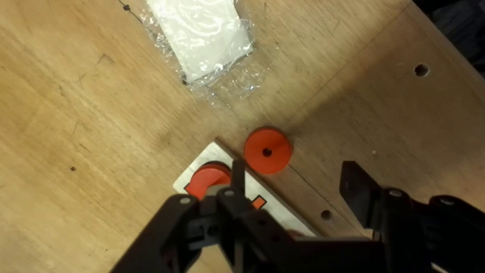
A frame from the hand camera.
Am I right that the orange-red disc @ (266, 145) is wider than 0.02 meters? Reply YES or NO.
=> YES.
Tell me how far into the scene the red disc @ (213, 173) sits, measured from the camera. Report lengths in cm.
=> 21.4
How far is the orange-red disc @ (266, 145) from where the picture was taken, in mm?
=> 214
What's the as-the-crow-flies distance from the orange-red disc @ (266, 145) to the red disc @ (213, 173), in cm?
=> 4.7
